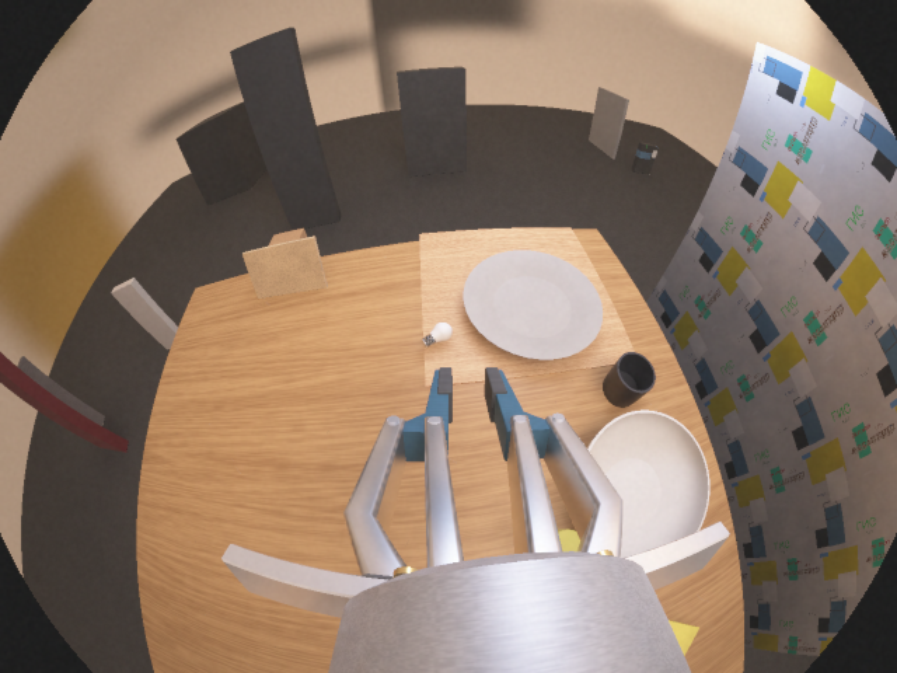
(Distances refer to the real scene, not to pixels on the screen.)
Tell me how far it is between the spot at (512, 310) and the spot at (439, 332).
11cm.
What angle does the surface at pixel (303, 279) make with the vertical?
19°.
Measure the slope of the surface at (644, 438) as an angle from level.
34°.
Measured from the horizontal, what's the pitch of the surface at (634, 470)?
0°.
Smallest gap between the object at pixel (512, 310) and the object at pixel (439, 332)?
3cm.
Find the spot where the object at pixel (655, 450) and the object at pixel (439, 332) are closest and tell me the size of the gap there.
21cm.
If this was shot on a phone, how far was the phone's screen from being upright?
56°.
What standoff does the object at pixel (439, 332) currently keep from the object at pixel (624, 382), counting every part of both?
21cm.
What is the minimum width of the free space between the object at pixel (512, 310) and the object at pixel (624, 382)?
4cm.
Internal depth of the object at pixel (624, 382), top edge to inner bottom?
4cm.
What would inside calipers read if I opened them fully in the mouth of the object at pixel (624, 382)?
5cm.
